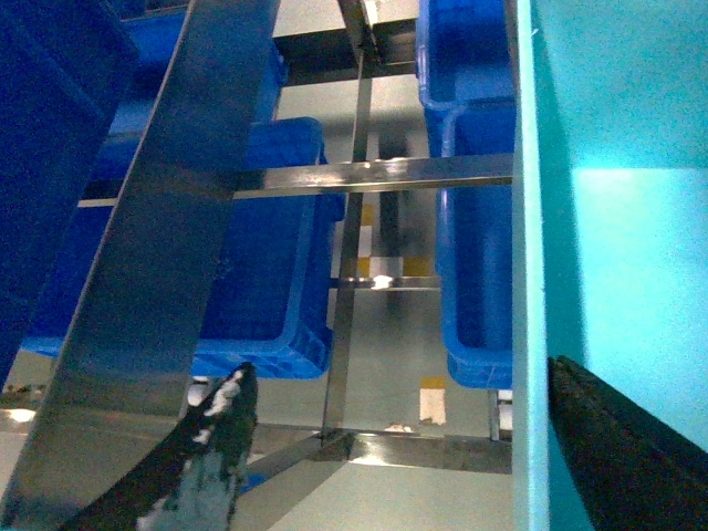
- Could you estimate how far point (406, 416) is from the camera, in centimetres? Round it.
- 79 centimetres
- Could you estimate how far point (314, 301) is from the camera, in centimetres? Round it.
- 54 centimetres
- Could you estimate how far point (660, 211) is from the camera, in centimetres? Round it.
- 20 centimetres
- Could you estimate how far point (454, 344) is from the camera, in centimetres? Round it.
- 44 centimetres
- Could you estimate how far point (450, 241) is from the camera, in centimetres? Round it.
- 49 centimetres
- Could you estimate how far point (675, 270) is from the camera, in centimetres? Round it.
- 19 centimetres
